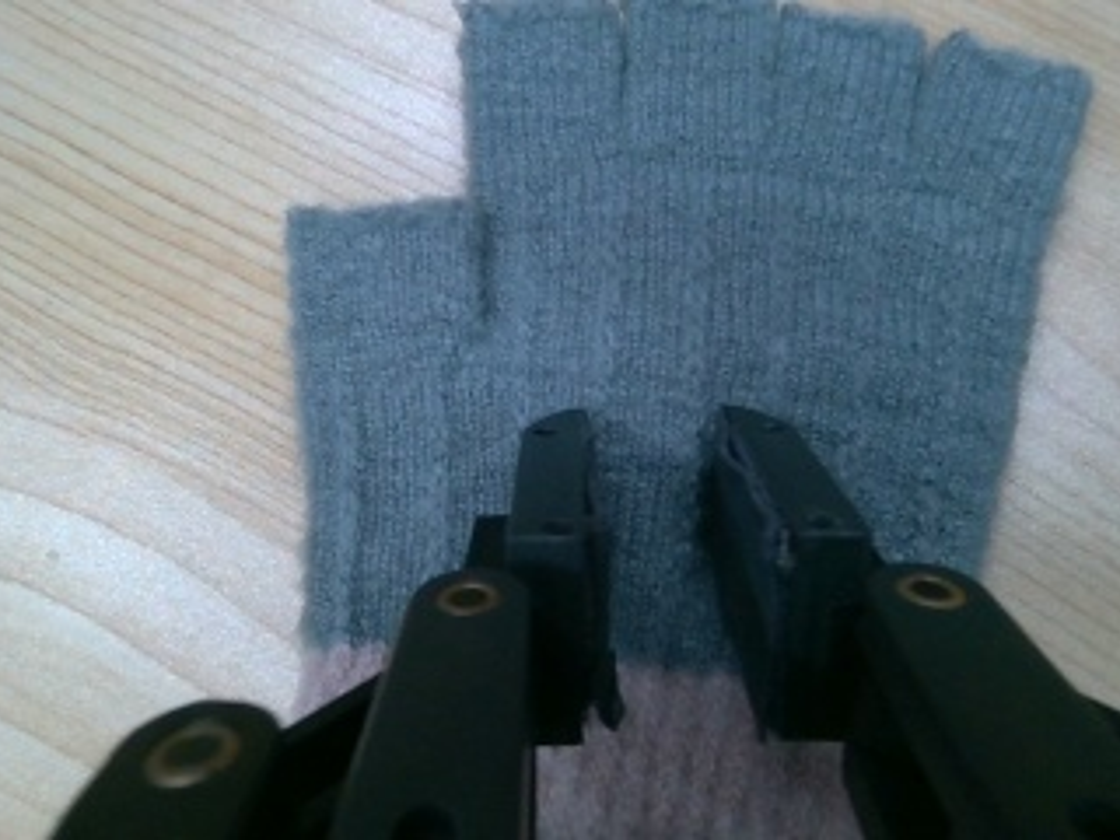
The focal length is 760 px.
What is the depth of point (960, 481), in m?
0.112
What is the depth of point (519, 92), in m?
0.125
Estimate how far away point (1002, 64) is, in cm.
11.7
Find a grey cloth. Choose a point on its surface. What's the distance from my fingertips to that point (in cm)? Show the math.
Where the fingertips would meet: pixel (647, 464), depth ≈ 11.2 cm
Grey cloth: pixel (743, 229), depth ≈ 11.7 cm
Ahead = object depth - fingertip depth = 11.7 - 11.2 = 0.5 cm
Right of the fingertips ≈ 1.5 cm
Down from the fingertips ≈ -3.6 cm
Total distance = sqrt(ahead^2 + right^2 + down^2) = sqrt(0.5^2 + 1.5^2 + (-3.6)^2) = 3.9 cm
